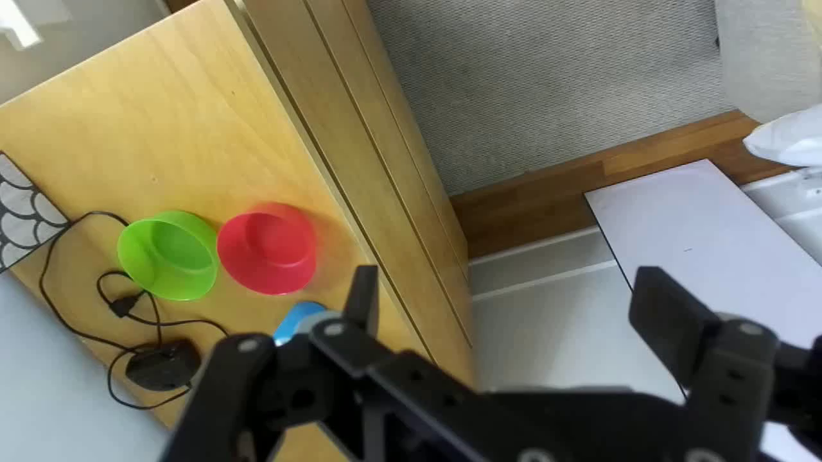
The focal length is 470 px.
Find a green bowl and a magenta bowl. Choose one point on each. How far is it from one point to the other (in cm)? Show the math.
Green bowl: pixel (168, 255), depth ≈ 61.8 cm
Magenta bowl: pixel (266, 249), depth ≈ 60.4 cm
Offset in the image plane ≈ 13.2 cm
Depth offset = 61.8 - 60.4 = 1.4 cm
Total distance = sqrt(offset in the image plane^2 + depth offset^2) = sqrt(13.2^2 + 1.4^2) = 13.3 cm
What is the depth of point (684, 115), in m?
1.241
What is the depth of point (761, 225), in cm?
104.2
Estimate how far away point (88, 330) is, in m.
0.706
